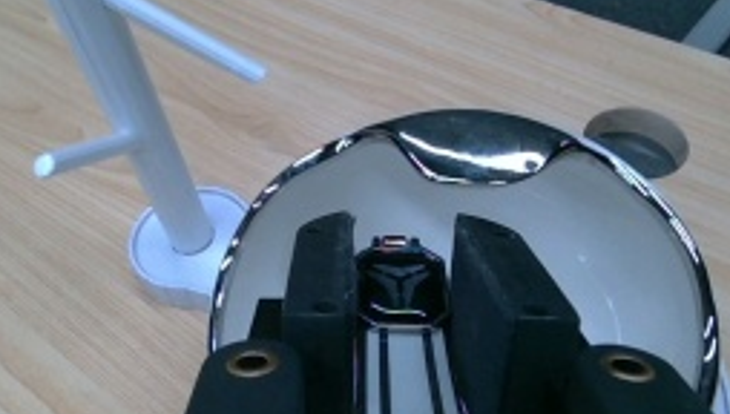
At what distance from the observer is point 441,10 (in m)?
0.40

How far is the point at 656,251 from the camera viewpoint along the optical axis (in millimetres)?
165

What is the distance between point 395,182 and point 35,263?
8.14 inches

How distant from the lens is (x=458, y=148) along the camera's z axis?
0.16 metres

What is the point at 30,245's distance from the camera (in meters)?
0.30

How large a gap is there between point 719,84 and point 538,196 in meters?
0.20

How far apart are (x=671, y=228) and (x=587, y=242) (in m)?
0.03

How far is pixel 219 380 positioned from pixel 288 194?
4.49 inches

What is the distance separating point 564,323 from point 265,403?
36 millimetres

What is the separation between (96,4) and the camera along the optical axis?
18.7 centimetres

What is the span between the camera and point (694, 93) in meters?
0.34

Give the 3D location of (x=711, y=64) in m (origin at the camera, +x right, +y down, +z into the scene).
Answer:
(0.188, -0.077, 0.347)

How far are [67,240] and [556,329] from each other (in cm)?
28.8

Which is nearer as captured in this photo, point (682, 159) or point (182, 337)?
point (182, 337)

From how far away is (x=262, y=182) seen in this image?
1.052 ft

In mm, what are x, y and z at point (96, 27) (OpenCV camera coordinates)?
(-82, -55, 192)

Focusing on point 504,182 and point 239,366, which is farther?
point 504,182

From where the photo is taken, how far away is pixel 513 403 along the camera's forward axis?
76mm

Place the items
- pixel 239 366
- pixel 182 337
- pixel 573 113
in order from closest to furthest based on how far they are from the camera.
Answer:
1. pixel 239 366
2. pixel 182 337
3. pixel 573 113

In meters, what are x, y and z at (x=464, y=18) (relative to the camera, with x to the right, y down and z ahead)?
(0.060, -0.115, 0.391)

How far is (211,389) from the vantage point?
0.07 metres

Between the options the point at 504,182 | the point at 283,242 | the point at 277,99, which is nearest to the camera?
the point at 504,182

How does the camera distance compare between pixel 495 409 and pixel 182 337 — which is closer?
pixel 495 409
